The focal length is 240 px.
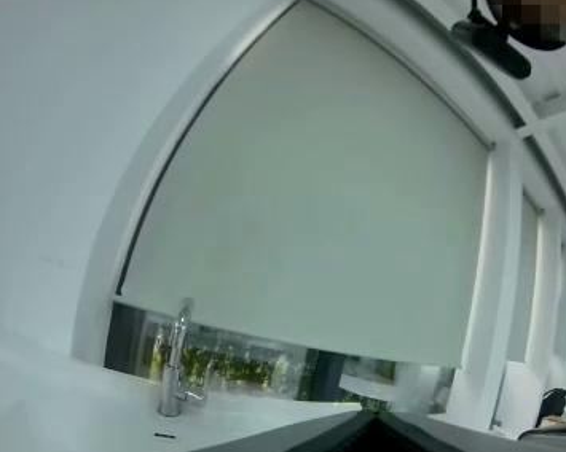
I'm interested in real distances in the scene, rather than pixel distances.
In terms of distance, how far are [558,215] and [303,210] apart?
2.382 metres

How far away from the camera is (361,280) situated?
0.848m

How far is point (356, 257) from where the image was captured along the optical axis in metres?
0.866

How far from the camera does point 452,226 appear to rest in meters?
1.055

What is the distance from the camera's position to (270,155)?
0.876 meters

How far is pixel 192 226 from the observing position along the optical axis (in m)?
0.759

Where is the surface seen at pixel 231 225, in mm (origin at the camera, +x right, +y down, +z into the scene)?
(-156, -4, 788)

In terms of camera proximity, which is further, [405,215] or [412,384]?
[412,384]

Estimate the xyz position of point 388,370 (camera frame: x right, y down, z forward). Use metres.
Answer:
(0.591, 0.854, 1.159)

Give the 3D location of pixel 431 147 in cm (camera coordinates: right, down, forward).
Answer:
(73.3, -46.2, 113.1)

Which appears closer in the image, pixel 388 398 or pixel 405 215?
pixel 405 215

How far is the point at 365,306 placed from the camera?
32.63 inches

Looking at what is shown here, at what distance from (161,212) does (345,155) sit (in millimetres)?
667

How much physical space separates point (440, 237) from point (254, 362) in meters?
1.043

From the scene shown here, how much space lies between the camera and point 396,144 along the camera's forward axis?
1.054 meters

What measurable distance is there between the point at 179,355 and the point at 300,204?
0.587 metres

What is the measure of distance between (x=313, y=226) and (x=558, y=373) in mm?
2877

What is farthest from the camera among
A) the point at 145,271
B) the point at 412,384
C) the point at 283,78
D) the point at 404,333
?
the point at 412,384

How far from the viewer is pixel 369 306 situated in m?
0.832

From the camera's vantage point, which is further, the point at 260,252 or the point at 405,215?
the point at 405,215

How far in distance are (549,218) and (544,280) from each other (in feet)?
2.117

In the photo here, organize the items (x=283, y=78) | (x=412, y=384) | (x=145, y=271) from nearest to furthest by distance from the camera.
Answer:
(x=145, y=271) → (x=283, y=78) → (x=412, y=384)

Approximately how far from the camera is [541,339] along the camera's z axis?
1010 mm
